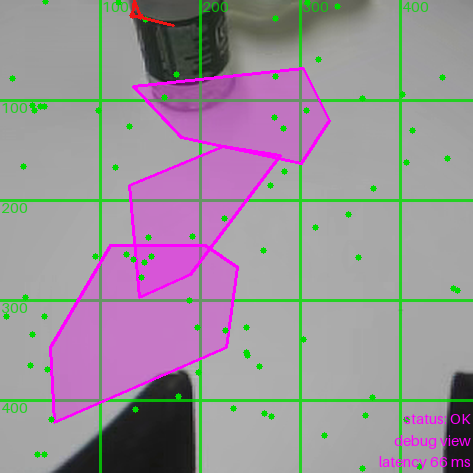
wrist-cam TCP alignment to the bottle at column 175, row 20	8.2 centimetres left, then 3.8 centimetres up
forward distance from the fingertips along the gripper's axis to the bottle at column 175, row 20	34.9 centimetres
